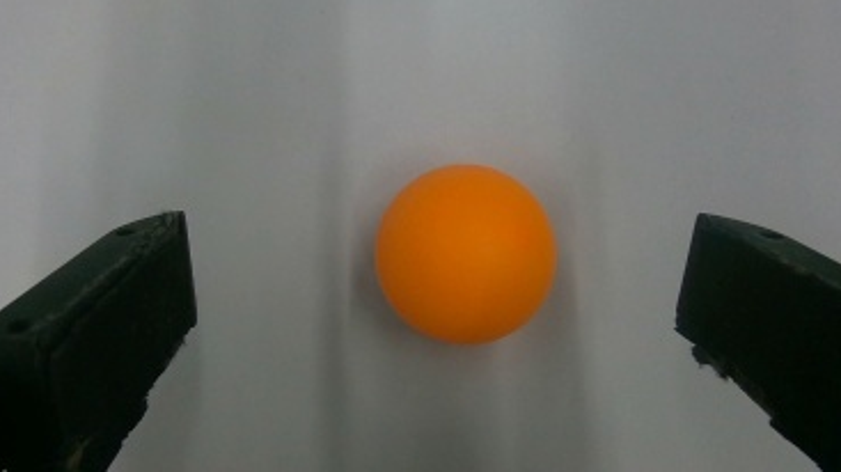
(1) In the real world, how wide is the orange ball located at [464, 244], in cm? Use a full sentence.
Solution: The estimated width of the orange ball located at [464, 244] is 4 centimetres.
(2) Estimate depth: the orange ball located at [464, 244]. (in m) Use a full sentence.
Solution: The estimated depth of the orange ball located at [464, 244] from the camera is 0.10 metres.
